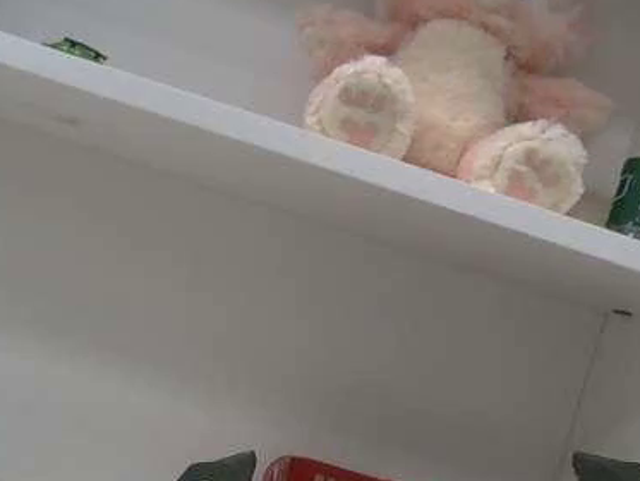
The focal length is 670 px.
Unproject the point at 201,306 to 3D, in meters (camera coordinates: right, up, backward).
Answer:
(-0.109, -0.063, -0.636)

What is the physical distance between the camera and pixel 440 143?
0.488 meters

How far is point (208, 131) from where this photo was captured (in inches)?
16.20

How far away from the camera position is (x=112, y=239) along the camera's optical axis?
2.130 ft

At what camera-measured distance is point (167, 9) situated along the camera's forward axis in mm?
674

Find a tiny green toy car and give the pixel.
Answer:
[76,48]

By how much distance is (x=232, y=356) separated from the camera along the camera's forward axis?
62.9 cm

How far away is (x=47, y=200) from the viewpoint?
0.658 m

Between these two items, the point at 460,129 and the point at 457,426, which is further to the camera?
the point at 457,426

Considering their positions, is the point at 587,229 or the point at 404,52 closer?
the point at 587,229

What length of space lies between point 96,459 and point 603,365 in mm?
473

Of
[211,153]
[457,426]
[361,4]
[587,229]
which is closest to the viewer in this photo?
[587,229]

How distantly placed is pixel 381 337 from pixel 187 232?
20.5 centimetres

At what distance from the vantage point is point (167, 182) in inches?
25.62

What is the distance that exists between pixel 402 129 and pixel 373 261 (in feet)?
0.729

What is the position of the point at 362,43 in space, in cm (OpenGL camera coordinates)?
(3.4, 14.7, -52.5)

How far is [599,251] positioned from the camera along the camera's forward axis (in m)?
0.385

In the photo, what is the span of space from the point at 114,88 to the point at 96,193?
260mm
